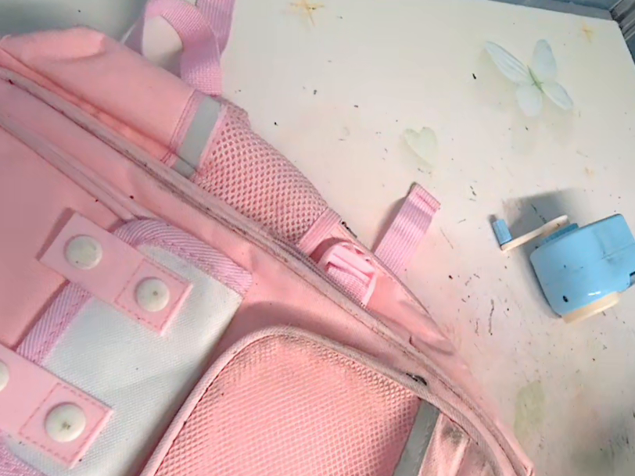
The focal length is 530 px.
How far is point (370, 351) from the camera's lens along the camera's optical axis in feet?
0.92

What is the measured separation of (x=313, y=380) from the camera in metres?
0.26

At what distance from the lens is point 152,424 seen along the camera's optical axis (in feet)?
0.77

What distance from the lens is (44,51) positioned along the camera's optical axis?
0.928 ft

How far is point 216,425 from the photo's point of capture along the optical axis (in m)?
0.24

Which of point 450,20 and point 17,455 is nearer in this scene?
point 17,455

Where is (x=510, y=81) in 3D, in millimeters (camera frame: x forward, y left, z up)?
(520, -198, 146)

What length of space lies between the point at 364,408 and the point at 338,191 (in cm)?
16.9

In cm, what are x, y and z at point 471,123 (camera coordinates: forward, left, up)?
(47.5, -14.4, 9.6)

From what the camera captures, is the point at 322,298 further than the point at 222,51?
No

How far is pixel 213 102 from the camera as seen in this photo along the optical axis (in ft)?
0.98

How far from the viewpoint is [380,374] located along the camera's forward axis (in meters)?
0.27

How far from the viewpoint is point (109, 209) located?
268mm

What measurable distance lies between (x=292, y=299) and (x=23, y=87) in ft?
0.51

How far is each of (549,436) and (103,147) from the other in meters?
0.36

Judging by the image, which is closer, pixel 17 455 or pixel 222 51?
pixel 17 455

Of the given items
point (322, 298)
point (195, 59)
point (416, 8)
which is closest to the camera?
point (322, 298)

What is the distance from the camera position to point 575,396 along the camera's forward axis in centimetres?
40.8

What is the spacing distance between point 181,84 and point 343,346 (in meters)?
0.15

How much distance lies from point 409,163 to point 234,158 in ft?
0.57

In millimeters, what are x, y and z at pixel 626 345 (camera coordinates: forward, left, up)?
(455, -296, -97)

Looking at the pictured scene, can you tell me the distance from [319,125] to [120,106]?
6.14 inches

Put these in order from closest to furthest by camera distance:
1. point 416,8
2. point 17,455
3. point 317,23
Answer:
point 17,455
point 317,23
point 416,8
